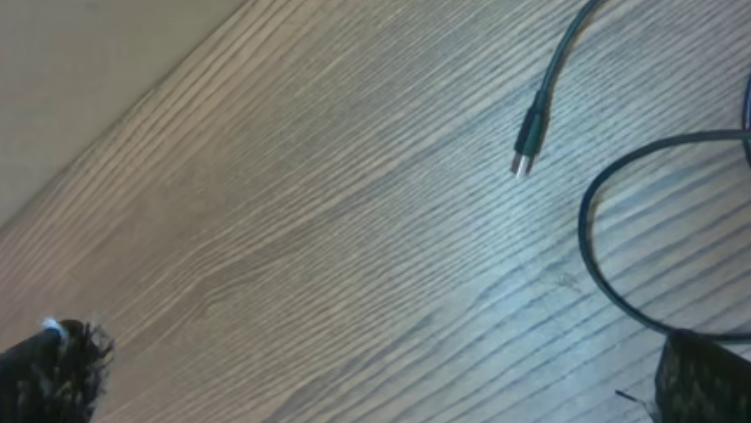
how far forward must the claw go to be level with the small plug at (533,131)
Give it in cm. Format: JSON

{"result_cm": 23.0}

Q: lateral offset of the small plug at (533,131) from the end effector's fingertips. Give it in cm. Format: JSON Count left as positive.

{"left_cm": -8.3}

